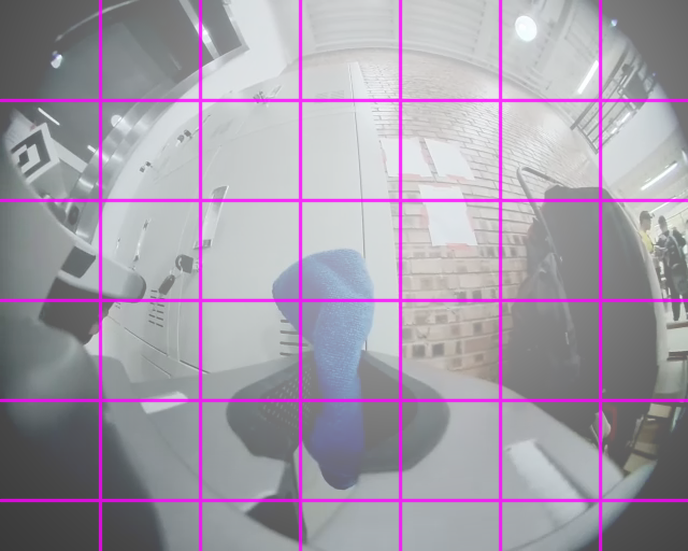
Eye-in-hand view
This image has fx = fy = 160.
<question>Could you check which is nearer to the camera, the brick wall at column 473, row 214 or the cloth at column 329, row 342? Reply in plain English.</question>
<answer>Weighing the brick wall at column 473, row 214 against the cloth at column 329, row 342 for camera distance, the nearer is the cloth.</answer>
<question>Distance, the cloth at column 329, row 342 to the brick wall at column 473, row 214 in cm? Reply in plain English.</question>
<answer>Going straight from the cloth at column 329, row 342 to the brick wall at column 473, row 214 covers 82.9 cm.</answer>
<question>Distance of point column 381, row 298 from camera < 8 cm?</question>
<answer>no</answer>
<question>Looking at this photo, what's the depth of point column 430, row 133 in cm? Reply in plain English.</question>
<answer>The distance from the camera to point column 430, row 133 comes out to 71.7 cm.</answer>
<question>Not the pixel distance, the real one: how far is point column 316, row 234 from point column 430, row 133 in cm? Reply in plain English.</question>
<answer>The straight-line distance between point column 316, row 234 and point column 430, row 133 is 109.2 cm.</answer>
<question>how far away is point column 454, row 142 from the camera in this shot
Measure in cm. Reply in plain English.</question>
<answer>The distance between the lens and point column 454, row 142 is 68.9 cm.</answer>
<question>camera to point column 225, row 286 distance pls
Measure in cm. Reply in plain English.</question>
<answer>The estimated depth of point column 225, row 286 from the camera is 17.1 cm.</answer>
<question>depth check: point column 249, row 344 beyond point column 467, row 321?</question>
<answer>no</answer>
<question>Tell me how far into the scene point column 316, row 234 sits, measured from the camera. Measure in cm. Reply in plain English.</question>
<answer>The camera sees point column 316, row 234 at a depth of 17.0 cm.</answer>
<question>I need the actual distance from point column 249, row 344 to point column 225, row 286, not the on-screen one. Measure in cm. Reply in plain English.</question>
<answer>The 3D distance between point column 249, row 344 and point column 225, row 286 comes to 7.6 cm.</answer>
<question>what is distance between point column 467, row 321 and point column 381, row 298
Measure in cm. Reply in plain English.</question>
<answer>The vector from point column 467, row 321 to point column 381, row 298 has a length of 58.0 cm.</answer>
